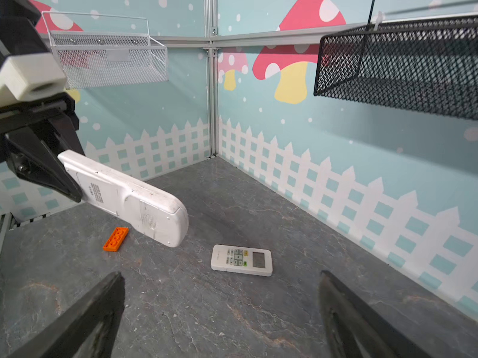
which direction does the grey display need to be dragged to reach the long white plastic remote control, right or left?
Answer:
Left
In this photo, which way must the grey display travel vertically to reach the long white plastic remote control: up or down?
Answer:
Up
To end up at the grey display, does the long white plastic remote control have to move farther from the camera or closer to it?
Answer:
Farther
